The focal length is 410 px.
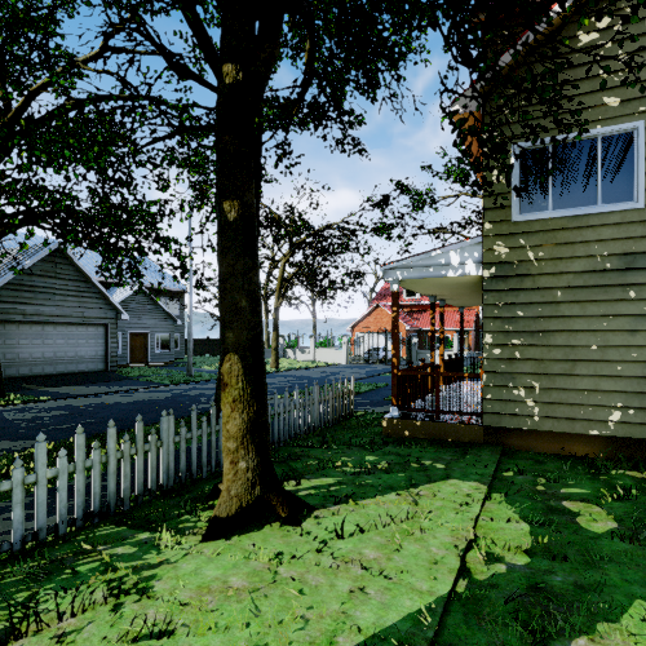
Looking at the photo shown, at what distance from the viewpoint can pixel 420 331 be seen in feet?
146

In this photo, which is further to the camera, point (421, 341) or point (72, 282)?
point (421, 341)

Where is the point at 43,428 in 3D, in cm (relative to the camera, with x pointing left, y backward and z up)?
(682, -1074, -263)

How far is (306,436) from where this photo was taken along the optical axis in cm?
876

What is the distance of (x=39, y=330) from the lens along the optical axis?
19875 mm

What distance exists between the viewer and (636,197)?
637 centimetres

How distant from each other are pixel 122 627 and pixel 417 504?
3141 millimetres

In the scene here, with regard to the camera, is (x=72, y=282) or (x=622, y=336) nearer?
(x=622, y=336)

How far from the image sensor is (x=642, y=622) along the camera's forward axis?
2638 millimetres

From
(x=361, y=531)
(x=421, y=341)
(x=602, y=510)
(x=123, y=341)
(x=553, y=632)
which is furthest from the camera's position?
(x=421, y=341)

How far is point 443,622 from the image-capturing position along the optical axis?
2.76 metres

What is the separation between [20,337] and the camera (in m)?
19.2

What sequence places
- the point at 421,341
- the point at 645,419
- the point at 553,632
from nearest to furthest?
the point at 553,632 → the point at 645,419 → the point at 421,341

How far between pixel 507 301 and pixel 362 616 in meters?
5.91

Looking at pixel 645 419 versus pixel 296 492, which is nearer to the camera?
pixel 296 492

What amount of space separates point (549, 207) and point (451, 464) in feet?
15.5

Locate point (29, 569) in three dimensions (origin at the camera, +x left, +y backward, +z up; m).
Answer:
(2.59, -3.84, -2.20)

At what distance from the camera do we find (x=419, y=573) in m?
3.32

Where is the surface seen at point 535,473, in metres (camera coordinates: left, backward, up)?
(-3.13, -5.72, -2.21)

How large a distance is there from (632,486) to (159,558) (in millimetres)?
5786

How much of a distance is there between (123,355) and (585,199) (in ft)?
94.0

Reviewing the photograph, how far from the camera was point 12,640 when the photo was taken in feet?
9.24

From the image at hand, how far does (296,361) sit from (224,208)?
104ft
